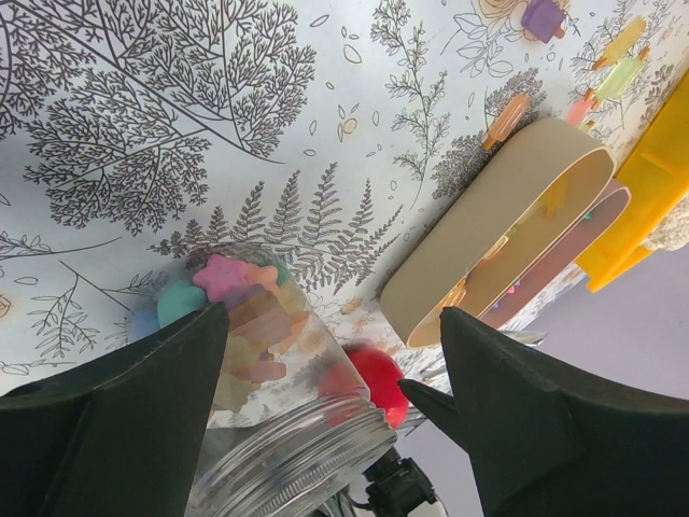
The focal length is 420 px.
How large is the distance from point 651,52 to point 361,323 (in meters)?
0.287

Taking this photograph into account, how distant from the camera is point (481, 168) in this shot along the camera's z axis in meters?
0.277

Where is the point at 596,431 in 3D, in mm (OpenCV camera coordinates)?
(37, 24, 60)

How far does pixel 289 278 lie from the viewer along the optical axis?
0.660 ft

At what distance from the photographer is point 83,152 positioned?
13.2 centimetres

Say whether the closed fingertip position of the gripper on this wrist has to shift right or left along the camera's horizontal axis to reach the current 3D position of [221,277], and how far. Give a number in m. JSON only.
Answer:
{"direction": "left", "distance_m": 0.049}

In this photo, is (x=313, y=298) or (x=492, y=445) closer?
(x=492, y=445)

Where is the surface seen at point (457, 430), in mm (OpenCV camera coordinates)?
(54, 75, 187)

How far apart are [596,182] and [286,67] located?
255 millimetres

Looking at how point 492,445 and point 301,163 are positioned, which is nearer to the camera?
point 492,445

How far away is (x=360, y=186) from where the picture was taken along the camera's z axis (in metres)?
0.221

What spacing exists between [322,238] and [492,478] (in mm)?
157

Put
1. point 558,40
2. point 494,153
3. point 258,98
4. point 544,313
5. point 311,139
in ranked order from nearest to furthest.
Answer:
point 258,98
point 311,139
point 558,40
point 494,153
point 544,313

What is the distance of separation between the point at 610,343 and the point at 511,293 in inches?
18.21

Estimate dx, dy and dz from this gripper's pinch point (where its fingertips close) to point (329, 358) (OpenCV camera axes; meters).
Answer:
(-0.001, 0.021, 0.024)

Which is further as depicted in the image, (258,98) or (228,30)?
(258,98)

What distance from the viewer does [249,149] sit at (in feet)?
0.545

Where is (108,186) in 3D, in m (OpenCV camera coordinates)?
(-0.079, -0.026, 0.145)

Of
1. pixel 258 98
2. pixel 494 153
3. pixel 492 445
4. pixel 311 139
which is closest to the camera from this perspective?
pixel 492 445

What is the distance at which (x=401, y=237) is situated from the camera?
283mm

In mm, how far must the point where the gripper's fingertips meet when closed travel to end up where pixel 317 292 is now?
126

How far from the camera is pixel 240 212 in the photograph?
0.188 m

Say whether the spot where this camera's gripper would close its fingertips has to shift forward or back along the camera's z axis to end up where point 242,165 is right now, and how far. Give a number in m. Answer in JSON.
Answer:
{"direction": "forward", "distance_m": 0.020}

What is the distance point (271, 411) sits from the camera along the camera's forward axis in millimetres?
150

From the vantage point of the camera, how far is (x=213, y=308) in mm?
137

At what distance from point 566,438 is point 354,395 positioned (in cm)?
10.4

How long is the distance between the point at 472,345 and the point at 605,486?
5.5 cm
